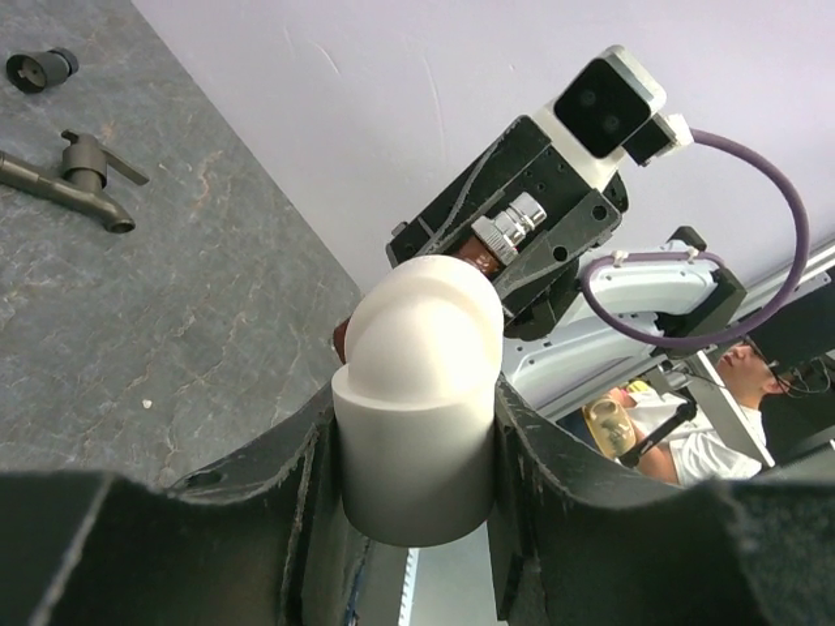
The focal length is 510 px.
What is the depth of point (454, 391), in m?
0.10
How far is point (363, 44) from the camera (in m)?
0.71
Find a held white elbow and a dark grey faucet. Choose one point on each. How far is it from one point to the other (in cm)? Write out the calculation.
Held white elbow: at (418, 391), depth ≈ 9.5 cm
Dark grey faucet: at (72, 176), depth ≈ 37.9 cm
Offset in the image plane ≈ 28.9 cm
Depth offset = 37.9 − 9.5 = 28.4 cm
Straight-line distance = √(offset in the image plane² + depth offset²) = √(28.9² + 28.4²) = 40.5 cm
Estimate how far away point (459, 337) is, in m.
0.10
